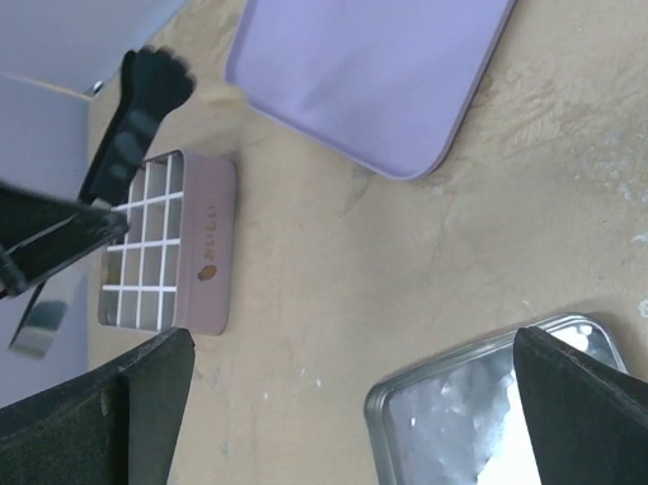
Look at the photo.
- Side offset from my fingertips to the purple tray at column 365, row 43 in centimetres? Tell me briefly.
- 0.7 centimeters right.
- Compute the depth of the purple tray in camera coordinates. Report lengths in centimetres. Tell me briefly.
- That's 44.2 centimeters.
